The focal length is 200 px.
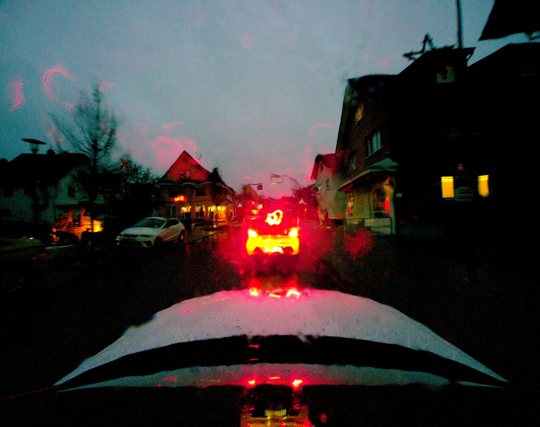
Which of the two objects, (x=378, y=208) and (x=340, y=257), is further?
(x=378, y=208)

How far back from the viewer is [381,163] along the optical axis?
10.3m

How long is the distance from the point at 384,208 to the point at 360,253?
577 cm

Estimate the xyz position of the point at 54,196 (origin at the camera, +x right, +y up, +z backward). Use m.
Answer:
(-28.15, 2.05, -25.99)

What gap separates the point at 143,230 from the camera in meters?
9.49

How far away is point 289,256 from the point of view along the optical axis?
597 centimetres

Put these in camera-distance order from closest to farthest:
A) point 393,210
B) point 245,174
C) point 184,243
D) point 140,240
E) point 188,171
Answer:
point 140,240 < point 393,210 < point 184,243 < point 245,174 < point 188,171

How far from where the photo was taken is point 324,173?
87.6 feet

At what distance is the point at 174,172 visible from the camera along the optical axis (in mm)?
36256

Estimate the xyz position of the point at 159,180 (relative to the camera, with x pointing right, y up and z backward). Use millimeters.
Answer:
(-10060, 2732, -17790)

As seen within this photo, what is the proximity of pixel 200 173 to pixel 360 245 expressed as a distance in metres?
34.2

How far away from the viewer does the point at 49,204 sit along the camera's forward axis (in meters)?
25.9

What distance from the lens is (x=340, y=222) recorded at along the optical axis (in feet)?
75.6

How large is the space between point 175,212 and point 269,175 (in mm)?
34758

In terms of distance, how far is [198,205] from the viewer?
118 feet

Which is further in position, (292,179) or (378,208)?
(292,179)

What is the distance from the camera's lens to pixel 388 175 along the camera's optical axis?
1057 centimetres

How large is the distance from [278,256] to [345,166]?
15.2 metres

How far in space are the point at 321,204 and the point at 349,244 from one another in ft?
67.2

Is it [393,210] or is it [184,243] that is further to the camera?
[184,243]

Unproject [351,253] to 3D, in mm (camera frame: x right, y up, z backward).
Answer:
(2658, -1385, -6868)

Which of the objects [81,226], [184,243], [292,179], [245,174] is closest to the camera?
[184,243]

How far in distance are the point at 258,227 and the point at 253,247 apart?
0.62m
